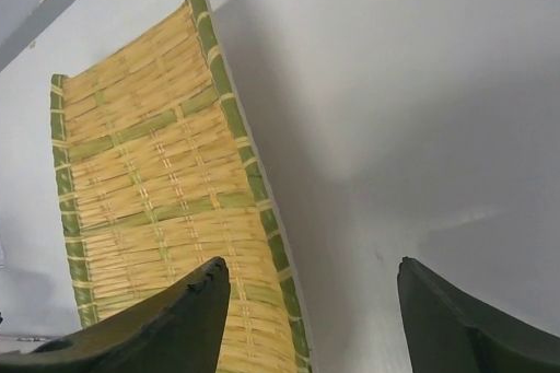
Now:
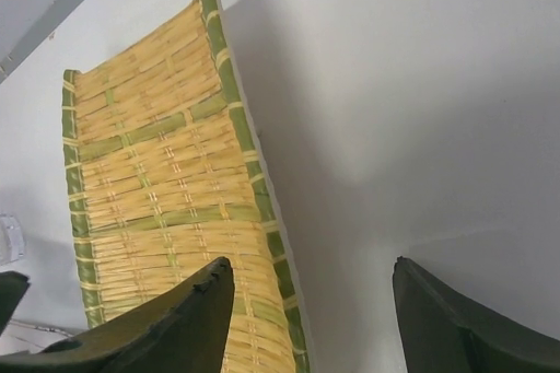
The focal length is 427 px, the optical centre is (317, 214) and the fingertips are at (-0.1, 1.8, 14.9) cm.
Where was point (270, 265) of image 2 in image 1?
[263, 244]
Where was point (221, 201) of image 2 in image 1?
[212, 192]
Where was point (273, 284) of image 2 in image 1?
[266, 264]
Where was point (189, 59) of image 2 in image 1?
[180, 58]
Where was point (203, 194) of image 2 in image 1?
[195, 186]
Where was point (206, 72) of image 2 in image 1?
[197, 69]
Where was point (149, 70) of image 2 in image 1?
[139, 70]
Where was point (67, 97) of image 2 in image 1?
[55, 101]
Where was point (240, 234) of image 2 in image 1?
[231, 221]
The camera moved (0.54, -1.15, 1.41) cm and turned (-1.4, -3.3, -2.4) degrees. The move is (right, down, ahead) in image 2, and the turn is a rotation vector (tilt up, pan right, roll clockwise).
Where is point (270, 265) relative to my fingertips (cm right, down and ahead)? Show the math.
Same point in image 1: (263, 244)
Lens distortion: small
Corrected for the turn = (263, 244) rotated by (1.4, 3.3, 2.4) degrees = (287, 232)
Disparity in y = 232 - 265 = -33 px
Pixels from centre = 232 - 214 = 18 px
Depth = (focal length * move down - pixels from centre * move ahead) / disparity = (427 * (-1.15) - 18 * 1.41) / (-33) = (-491.05 - 25.38) / (-33) = -516.43 / (-33) = 15.6 cm
Right of the camera = (x - centre x) * depth / focal length = (270 - 317) * 15.6 / 427 = -1.7 cm
Down from the camera = (y - centre y) * depth / focal length = (265 - 214) * 15.6 / 427 = 1.9 cm
Offset = (right, down, depth) - fingertips = (-1.7, 1.9, 15.6) - (-0.1, 1.8, 14.9) = (-1.6, 0.1, 0.7) cm
Would closing now pinch that exact spot? yes
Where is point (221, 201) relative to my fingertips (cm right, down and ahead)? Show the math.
Same point in image 1: (212, 192)
Lens distortion: small
Corrected for the turn = (212, 192) rotated by (1.4, 3.3, 2.4) degrees = (239, 178)
Disparity in y = 178 - 201 = -23 px
Pixels from centre = 178 - 214 = -36 px
Depth = (focal length * move down - pixels from centre * move ahead) / disparity = (427 * (-1.15) - (-36) * 1.41) / (-23) = (-491.05 - (-50.76)) / (-23) = -440.29 / (-23) = 19.1 cm
Right of the camera = (x - centre x) * depth / focal length = (221 - 317) * 19.1 / 427 = -4.3 cm
Down from the camera = (y - centre y) * depth / focal length = (201 - 214) * 19.1 / 427 = -0.6 cm
Offset = (right, down, depth) - fingertips = (-4.3, -0.6, 19.1) - (-0.1, 1.8, 14.9) = (-4.2, -2.4, 4.2) cm
Would closing now pinch that exact spot? no
